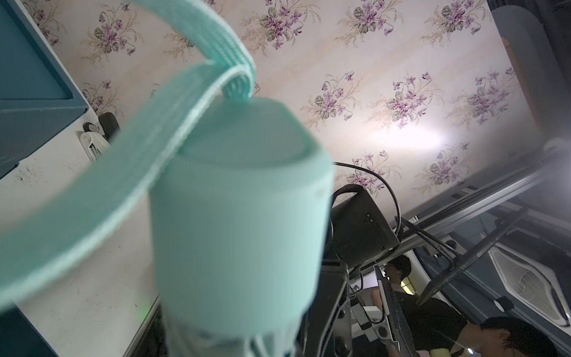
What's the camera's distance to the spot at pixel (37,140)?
Roughly 17.2 centimeters
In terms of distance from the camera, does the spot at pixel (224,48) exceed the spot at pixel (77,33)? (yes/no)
No
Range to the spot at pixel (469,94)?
Roughly 81.3 centimeters
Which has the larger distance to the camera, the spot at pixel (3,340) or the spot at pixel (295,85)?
The spot at pixel (295,85)
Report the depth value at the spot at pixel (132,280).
Roughly 44.0 centimeters
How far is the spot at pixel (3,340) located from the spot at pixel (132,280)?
Roughly 23.0 centimeters
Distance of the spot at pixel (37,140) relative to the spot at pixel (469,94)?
Roughly 93.9 centimeters
